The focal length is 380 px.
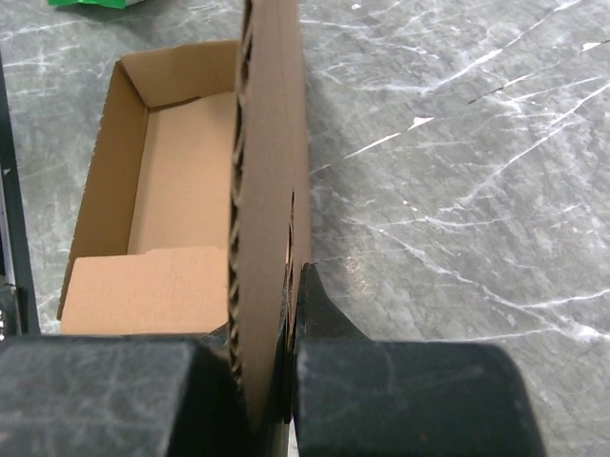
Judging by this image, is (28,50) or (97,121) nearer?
(97,121)

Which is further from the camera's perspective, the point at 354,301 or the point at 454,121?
the point at 454,121

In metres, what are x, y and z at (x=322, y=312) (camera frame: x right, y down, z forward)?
(0.003, 0.021, 0.093)

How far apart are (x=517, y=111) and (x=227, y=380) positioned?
408 mm

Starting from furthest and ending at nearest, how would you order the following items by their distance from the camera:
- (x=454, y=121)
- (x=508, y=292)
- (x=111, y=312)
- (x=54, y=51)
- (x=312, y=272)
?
1. (x=54, y=51)
2. (x=454, y=121)
3. (x=508, y=292)
4. (x=111, y=312)
5. (x=312, y=272)

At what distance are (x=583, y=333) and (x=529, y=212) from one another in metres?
0.11

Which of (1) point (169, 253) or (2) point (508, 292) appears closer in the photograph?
(1) point (169, 253)

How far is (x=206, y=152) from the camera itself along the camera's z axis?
38.3 centimetres

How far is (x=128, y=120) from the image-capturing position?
1.238ft

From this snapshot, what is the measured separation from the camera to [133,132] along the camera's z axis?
1.264 ft

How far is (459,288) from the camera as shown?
0.32 meters

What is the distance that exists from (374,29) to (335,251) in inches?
10.54

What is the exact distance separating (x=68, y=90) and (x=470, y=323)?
0.51 m

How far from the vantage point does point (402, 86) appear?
0.39 metres

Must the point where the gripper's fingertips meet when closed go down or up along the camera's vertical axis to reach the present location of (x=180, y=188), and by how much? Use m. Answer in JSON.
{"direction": "up", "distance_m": 0.057}

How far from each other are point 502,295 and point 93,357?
13.09 inches

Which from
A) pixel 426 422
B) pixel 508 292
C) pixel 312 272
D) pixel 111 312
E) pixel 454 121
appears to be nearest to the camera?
pixel 426 422

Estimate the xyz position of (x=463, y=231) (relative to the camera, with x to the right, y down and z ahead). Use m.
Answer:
(0.135, 0.005, 0.332)

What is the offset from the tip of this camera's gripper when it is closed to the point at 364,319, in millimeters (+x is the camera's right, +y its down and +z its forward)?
(50, 60, 167)

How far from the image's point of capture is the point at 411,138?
0.37 meters

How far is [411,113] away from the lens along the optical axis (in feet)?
1.25

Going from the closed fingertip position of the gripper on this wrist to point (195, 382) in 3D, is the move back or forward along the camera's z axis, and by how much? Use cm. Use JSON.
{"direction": "back", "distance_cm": 11.5}

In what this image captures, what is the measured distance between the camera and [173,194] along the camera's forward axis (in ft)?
1.21

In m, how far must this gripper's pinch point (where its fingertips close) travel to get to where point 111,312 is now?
0.19

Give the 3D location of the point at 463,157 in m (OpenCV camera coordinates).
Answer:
(0.145, -0.066, 0.357)

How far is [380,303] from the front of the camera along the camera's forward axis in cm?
32.0

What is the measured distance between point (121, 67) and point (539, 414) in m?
0.48
